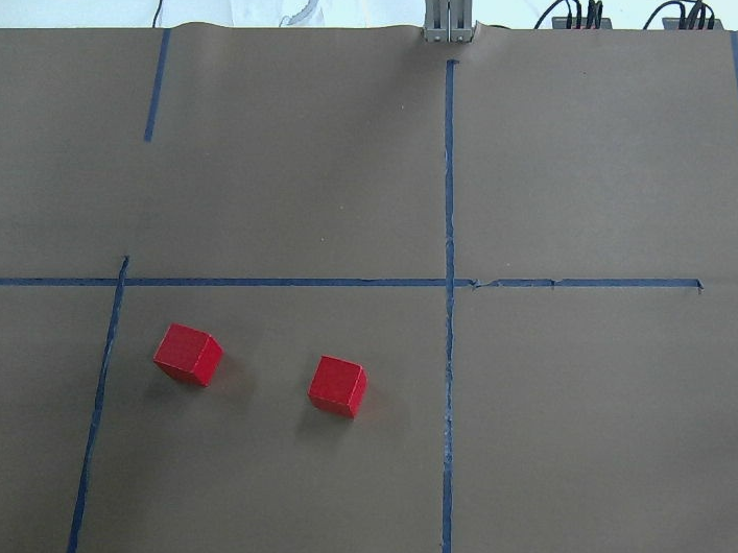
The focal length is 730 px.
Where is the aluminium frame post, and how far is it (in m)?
(448, 18), 0.993 m
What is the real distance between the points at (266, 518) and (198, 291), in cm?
29.5
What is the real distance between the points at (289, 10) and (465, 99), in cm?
40.5
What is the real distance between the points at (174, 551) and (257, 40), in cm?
70.5
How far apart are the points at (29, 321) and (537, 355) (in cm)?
60.9
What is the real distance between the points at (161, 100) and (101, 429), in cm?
46.0
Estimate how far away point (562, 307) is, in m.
0.888
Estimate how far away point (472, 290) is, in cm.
89.4
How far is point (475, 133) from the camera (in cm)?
97.9
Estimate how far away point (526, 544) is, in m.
0.788
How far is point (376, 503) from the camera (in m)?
0.800
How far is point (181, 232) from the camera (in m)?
0.921
